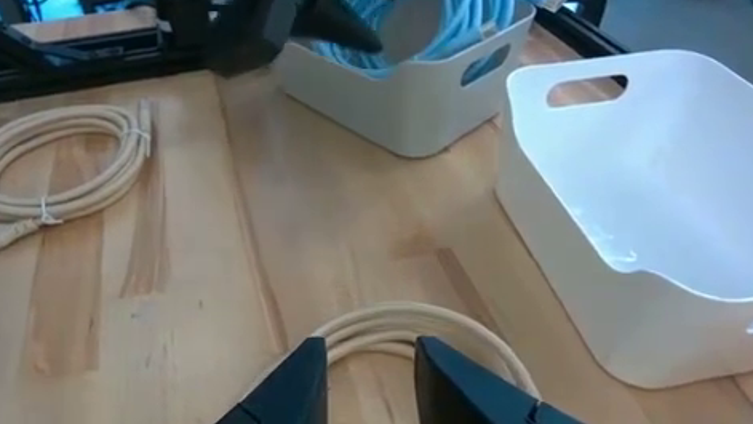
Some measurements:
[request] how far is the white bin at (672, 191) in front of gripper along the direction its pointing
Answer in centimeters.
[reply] 25.6 cm.
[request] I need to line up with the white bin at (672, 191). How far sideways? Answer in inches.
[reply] 8.7 in to the right.
